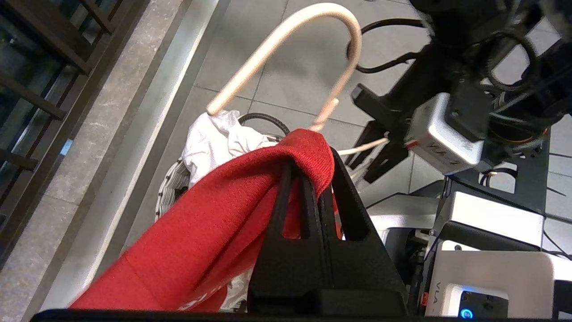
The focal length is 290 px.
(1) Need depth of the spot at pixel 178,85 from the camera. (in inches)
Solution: 40.4 in
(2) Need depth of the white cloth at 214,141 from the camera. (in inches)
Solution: 25.1 in
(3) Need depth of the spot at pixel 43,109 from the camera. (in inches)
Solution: 25.3 in
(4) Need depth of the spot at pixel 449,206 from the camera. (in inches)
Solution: 19.4 in
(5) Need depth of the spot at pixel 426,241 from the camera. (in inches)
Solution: 27.4 in
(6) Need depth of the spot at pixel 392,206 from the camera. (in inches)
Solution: 28.5 in
